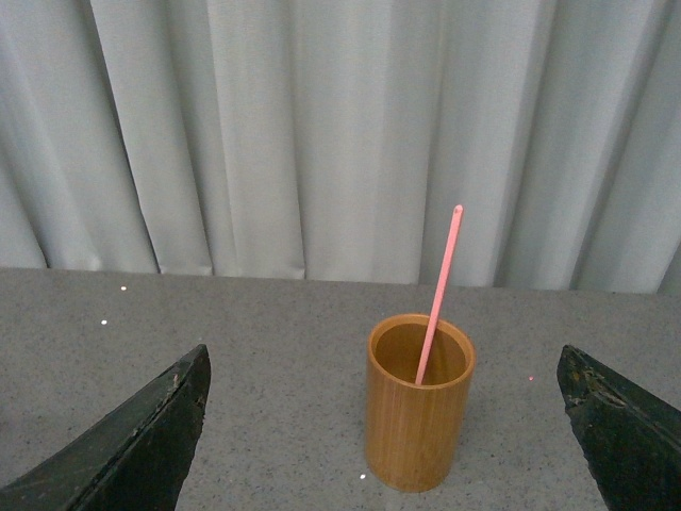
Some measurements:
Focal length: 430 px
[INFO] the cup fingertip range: 0.235 metres.
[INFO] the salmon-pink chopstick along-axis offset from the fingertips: 0.235 metres.
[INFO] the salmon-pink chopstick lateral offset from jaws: Right by 0.085 metres.
